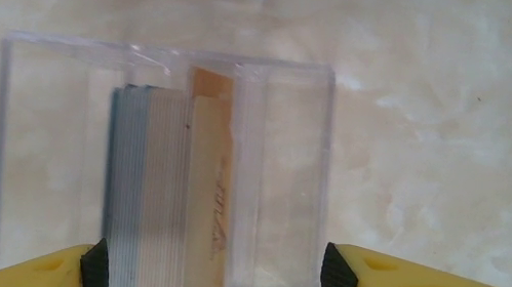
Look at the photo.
- axial distance tip to the card holder at <289, 169> (inches): 3
